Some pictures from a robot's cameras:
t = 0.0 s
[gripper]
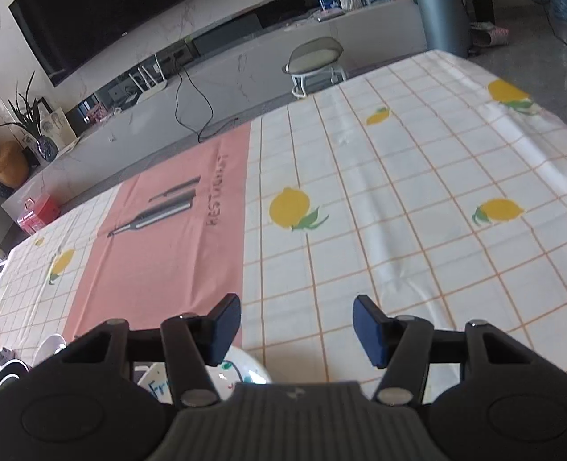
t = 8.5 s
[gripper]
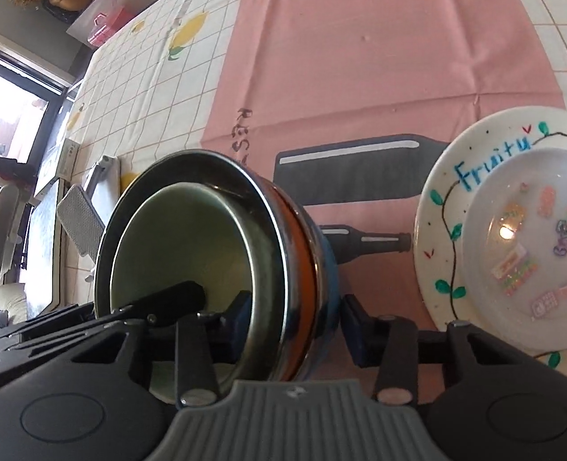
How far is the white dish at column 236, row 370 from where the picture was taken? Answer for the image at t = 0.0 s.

23.7 centimetres

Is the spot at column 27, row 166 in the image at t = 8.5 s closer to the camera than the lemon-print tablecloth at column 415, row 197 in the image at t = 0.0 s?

No

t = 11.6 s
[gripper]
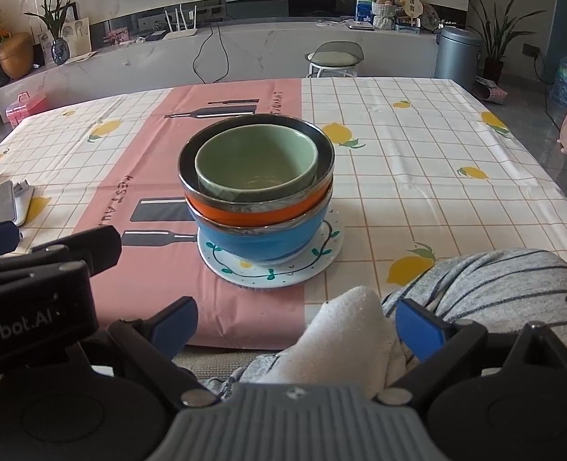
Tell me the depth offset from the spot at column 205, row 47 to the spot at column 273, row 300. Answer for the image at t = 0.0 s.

-137.6 centimetres

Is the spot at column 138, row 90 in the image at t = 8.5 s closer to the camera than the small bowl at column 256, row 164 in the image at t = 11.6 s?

No

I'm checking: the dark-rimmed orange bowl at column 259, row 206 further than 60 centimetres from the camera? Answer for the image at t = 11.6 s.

No

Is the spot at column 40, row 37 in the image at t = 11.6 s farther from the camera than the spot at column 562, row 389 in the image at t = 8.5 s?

Yes

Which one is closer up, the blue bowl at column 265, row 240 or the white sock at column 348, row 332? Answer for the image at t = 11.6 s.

The white sock

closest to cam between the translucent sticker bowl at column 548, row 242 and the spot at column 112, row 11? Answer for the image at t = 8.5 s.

The translucent sticker bowl at column 548, row 242

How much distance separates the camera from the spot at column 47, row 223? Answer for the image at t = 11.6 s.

38.6 centimetres

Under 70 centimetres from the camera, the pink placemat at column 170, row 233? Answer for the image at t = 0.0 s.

Yes

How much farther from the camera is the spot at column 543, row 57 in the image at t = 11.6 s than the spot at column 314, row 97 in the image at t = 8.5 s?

141.4 centimetres

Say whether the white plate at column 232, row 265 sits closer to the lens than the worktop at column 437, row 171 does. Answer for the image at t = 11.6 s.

Yes

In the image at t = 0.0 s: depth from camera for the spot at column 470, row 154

31.5 centimetres

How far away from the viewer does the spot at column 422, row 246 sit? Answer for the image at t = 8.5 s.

16.1 centimetres

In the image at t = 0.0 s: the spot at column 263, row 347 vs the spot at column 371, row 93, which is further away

The spot at column 371, row 93

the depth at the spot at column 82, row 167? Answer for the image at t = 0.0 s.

181.3 centimetres

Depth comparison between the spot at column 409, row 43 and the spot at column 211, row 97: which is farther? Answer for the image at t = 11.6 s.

The spot at column 409, row 43

